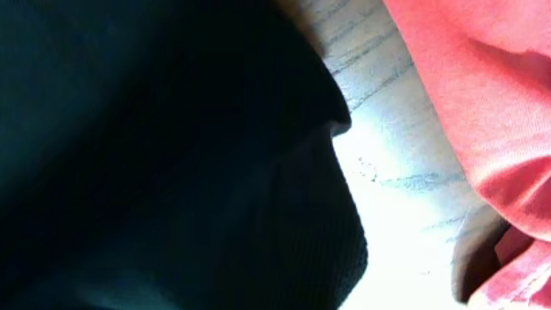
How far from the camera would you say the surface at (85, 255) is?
0.158m
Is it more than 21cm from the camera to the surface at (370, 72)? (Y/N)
N
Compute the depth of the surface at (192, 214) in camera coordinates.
0.154m
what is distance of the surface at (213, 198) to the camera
0.153m
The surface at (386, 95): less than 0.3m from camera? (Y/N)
Y
